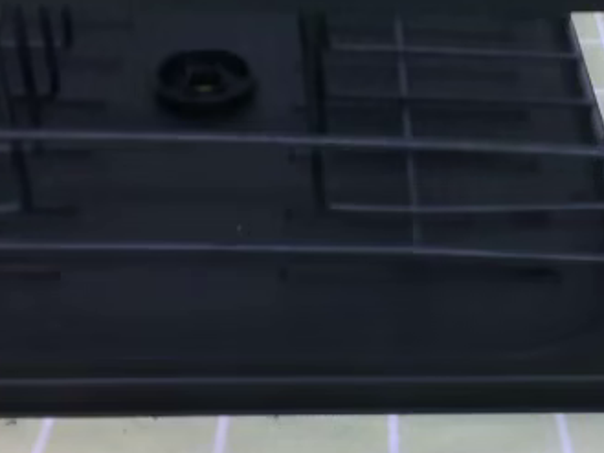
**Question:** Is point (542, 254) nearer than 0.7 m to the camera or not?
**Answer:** yep

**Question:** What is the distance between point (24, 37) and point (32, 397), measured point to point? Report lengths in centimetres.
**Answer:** 17.3

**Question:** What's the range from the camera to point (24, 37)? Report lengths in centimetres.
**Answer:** 43.5

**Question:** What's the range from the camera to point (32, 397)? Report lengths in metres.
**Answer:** 0.312

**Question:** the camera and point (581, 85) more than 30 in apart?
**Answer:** nope

